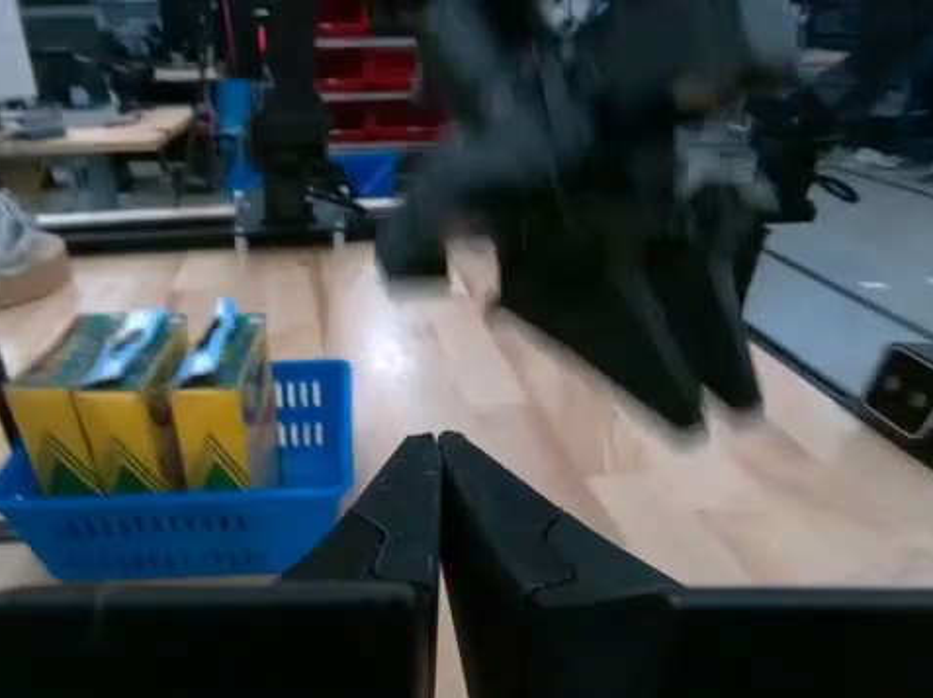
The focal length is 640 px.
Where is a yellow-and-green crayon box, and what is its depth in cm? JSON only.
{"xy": [222, 388], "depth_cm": 25.1}
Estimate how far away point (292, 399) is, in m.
0.356
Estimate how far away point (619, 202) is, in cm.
20.6
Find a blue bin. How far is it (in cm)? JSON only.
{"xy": [137, 536], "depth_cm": 26.9}
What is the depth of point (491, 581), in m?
0.070
